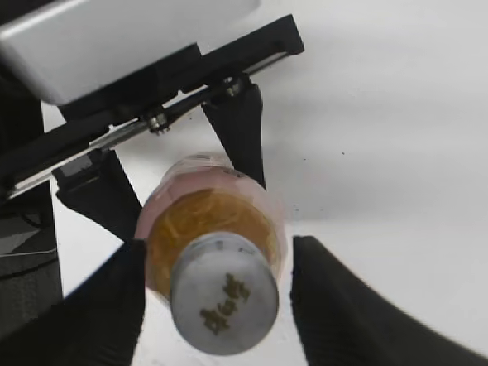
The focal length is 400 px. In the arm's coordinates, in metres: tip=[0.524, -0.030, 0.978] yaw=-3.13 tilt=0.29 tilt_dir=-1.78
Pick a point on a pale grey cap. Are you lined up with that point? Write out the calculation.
Pale grey cap: pixel (223, 294)
Spot straight below the gripper: (221, 268)
Offset right in the image ≈ -0.001 m
Offset up in the image ≈ -0.002 m
Image right, in the arm's axes = (cos(yaw), sin(yaw)) = (cos(-3.13), sin(-3.13)) = (-1.000, -0.012)
Image up, in the arm's axes = (-sin(yaw), cos(yaw)) = (0.012, -1.000)
Move = offset right · image right + offset up · image up = -0.001 · (-1.000, -0.012) + (-0.002) · (0.012, -1.000) = (0.001, 0.002) m
Goal = tip + move = (0.524, -0.030) + (0.001, 0.002) = (0.525, -0.028) m
Length of the move = √(0.001² + 0.002²) = 0.002 m
Lined up (within 0.02 m)? 0.002 < 0.02, so yes
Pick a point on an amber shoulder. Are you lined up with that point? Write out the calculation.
Amber shoulder: pixel (198, 219)
Spot straight below the gripper: (221, 268)
Offset right in the image ≈ -0.006 m
Offset up in the image ≈ 0.010 m
Image right, in the arm's axes = (cos(yaw), sin(yaw)) = (cos(-3.13), sin(-3.13)) = (-1.000, -0.012)
Image up, in the arm's axes = (-sin(yaw), cos(yaw)) = (0.012, -1.000)
Move = offset right · image right + offset up · image up = -0.006 · (-1.000, -0.012) + 0.010 · (0.012, -1.000) = (0.006, -0.010) m
Goal = tip + move = (0.524, -0.030) + (0.006, -0.010) = (0.530, -0.040) m
Length of the move = √(0.006² + (-0.010)²) = 0.012 m
Lined up (within 0.02 m)? 0.012 < 0.02, so yes
